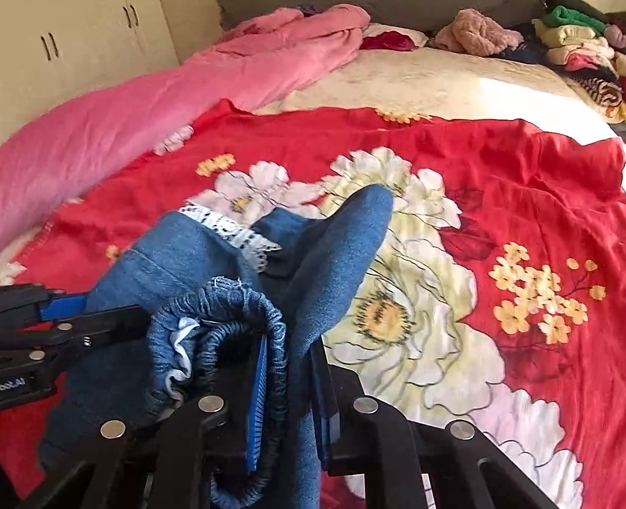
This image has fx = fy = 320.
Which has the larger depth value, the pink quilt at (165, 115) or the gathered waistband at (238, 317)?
The pink quilt.
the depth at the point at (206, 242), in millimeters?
Roughly 181 mm.
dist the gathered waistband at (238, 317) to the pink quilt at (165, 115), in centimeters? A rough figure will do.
Roughly 59 cm.
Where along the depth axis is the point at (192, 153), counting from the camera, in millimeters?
Roughly 498 mm.
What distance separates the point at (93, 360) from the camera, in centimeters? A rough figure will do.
Roughly 14 cm.
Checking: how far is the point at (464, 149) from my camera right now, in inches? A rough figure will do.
Roughly 13 in.
